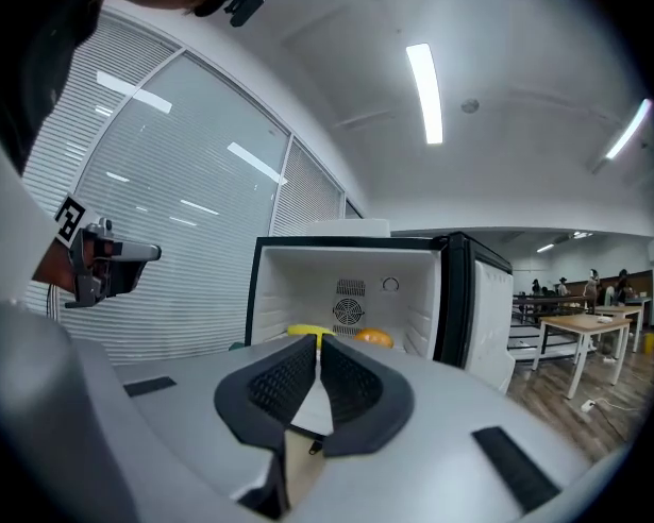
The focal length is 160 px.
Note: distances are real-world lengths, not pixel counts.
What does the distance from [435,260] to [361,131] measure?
2729mm

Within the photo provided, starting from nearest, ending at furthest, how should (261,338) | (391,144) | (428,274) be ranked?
1. (428,274)
2. (261,338)
3. (391,144)

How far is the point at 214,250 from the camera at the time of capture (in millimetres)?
759

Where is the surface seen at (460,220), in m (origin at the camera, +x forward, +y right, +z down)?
(2.067, 2.094, -0.626)

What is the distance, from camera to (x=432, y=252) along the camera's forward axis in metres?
0.262

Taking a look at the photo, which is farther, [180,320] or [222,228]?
[222,228]

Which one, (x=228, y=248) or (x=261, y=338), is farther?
(x=228, y=248)

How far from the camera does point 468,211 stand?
6.640 ft

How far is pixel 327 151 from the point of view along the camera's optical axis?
5.425ft

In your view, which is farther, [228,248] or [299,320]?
[228,248]

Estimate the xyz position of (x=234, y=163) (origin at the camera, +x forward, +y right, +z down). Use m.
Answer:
(0.808, -0.564, -0.601)

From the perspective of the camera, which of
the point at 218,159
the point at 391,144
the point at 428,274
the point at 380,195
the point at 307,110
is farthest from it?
the point at 380,195

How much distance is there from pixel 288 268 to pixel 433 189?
9.671ft

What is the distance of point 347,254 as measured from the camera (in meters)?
0.335

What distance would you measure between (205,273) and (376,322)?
0.834 m

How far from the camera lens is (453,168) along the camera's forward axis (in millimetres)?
2159

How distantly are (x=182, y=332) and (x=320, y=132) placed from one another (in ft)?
7.111

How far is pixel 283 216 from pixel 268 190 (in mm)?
219

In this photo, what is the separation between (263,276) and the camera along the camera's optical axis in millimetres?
367

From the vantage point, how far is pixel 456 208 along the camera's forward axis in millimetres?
2120

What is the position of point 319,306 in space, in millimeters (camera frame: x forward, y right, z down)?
(522, -24, 150)

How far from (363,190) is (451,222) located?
1553mm

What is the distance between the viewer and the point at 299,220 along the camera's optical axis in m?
1.342
